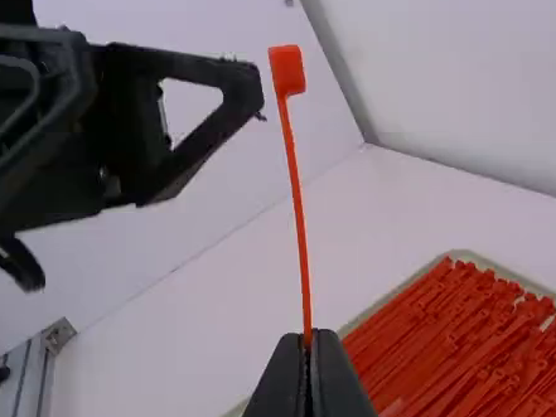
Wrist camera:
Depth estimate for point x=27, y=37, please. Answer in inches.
Relative to the camera, point x=27, y=37 sits at a depth of 5 inches.

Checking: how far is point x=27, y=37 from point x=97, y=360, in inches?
The distance from point x=27, y=37 to point x=97, y=360 is 28 inches.

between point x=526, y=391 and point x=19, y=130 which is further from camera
Looking at point x=526, y=391 and point x=19, y=130, the one further back is point x=526, y=391.

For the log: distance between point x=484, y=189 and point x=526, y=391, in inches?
The estimated distance from point x=526, y=391 to point x=484, y=189 is 13 inches.

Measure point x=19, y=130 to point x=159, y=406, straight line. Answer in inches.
A string stretched from point x=19, y=130 to point x=159, y=406 would measure 22 inches.

